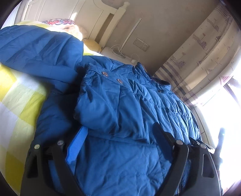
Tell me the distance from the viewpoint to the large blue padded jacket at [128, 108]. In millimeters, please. approx. 123 millimeters
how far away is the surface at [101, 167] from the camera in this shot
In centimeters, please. approx. 8.6 centimeters
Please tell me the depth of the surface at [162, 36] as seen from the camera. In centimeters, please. approx. 78.6 centimeters
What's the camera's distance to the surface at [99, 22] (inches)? approx. 26.6 inches
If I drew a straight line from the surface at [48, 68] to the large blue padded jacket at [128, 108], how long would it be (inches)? approx. 5.1 inches
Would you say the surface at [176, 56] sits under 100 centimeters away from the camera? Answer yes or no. yes
